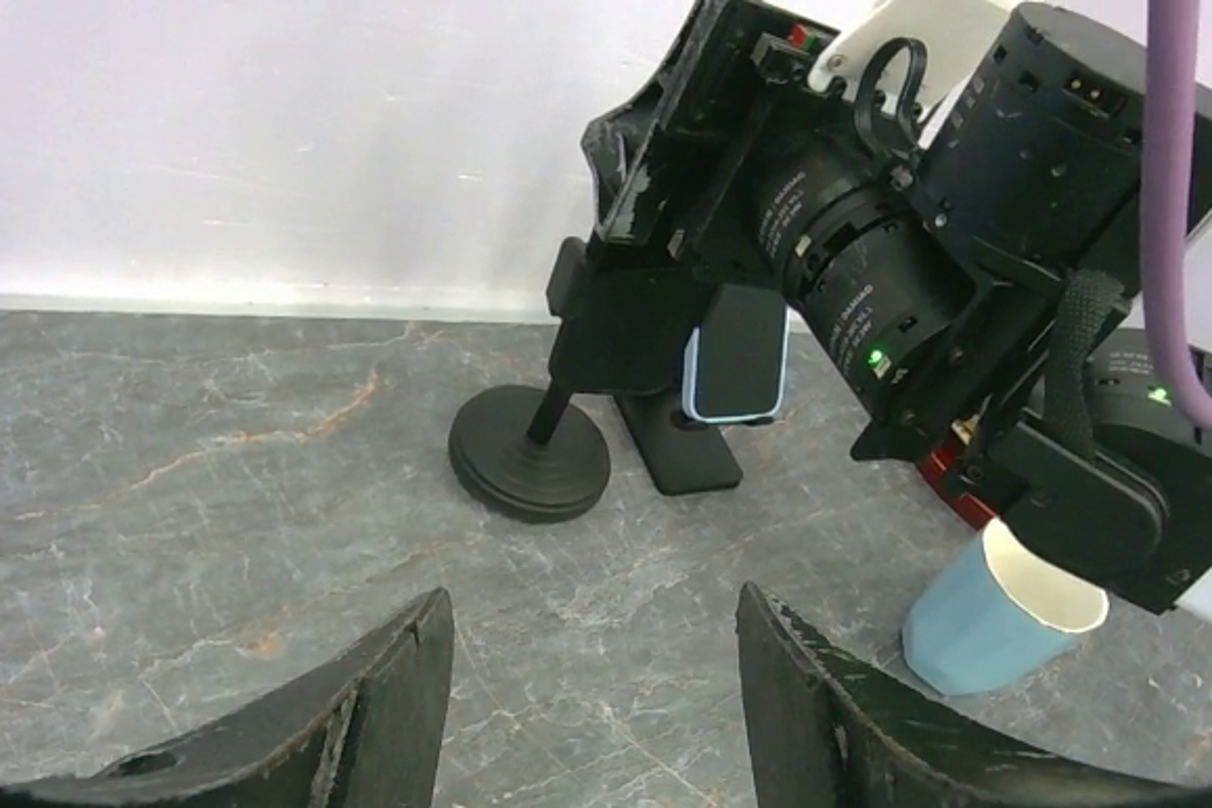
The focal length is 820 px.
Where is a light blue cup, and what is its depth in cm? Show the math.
Pixel: (1003, 612)
Opposite edges: (944, 570), (1043, 663)
Size in pixels = sqrt((1043 - 944)^2 + (663 - 570)^2) = 136 px
True size ≈ 7.7 cm
Distance from the camera = focal length * true size / size in pixels = 820 * 7.7 / 136 = 46.4 cm
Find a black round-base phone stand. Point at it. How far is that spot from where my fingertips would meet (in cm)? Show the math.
Where the fingertips would meet: pixel (595, 608), depth ≈ 14.9 cm
Black round-base phone stand: pixel (530, 451), depth ≈ 55.1 cm
Ahead = object depth - fingertip depth = 55.1 - 14.9 = 40.2 cm
Right of the fingertips ≈ -4.8 cm
Down from the fingertips ≈ -5.5 cm
Distance = sqrt(ahead^2 + right^2 + down^2) = sqrt(40.2^2 + (-4.8)^2 + (-5.5)^2) = 40.9 cm
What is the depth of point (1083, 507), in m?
0.233
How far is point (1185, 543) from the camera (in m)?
0.234
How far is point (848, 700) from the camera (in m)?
0.094
